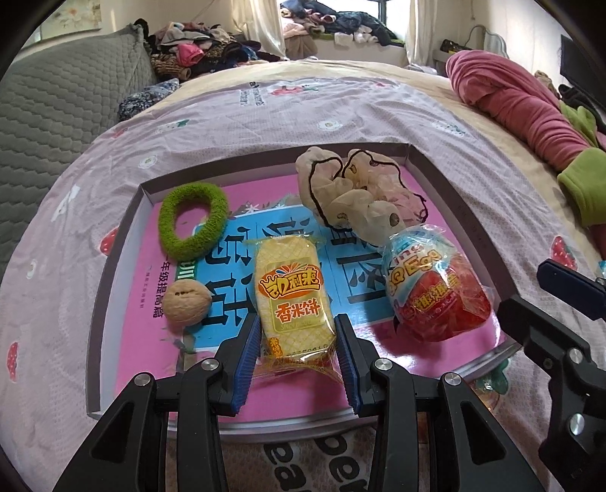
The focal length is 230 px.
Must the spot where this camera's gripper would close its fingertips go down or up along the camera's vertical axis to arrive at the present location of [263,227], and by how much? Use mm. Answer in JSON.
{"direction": "up", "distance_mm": 62}

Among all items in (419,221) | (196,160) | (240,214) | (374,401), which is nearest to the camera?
(374,401)

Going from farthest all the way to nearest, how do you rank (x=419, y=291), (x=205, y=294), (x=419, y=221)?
(x=419, y=221)
(x=205, y=294)
(x=419, y=291)

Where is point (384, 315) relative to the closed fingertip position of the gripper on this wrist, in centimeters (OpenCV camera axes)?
(5.6, 0.2, 1.4)

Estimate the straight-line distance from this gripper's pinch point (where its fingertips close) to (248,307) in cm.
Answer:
4.1

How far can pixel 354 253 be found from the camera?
6.84 inches

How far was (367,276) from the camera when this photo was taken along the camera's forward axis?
162 mm

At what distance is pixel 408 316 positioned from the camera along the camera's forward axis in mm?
115

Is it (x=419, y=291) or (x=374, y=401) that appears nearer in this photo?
(x=374, y=401)

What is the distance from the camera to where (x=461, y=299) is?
0.10m

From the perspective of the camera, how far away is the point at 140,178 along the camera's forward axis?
25.7 cm

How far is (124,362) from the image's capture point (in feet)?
0.41

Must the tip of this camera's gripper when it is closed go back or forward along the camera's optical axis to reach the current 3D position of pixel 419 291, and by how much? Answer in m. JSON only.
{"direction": "back", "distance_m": 0.023}

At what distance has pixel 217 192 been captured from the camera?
0.19 m

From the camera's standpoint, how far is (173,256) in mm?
171

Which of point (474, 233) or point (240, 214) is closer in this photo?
point (474, 233)

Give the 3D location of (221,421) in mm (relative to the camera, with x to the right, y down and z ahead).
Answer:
(-46, 97, 110)

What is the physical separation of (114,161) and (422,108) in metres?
0.64

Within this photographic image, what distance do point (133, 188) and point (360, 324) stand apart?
12.28 inches

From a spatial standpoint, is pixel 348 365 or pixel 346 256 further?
pixel 346 256

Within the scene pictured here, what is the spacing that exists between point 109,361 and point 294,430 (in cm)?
14.1

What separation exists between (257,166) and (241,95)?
1.242 ft

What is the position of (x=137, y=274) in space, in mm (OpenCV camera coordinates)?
(-144, 14, 172)

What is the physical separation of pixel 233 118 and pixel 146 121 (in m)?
0.32

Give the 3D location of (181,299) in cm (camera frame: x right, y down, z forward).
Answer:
(-7.2, 2.5, 13.0)

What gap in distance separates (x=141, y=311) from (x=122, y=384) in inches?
2.44

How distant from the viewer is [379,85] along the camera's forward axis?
0.48 metres
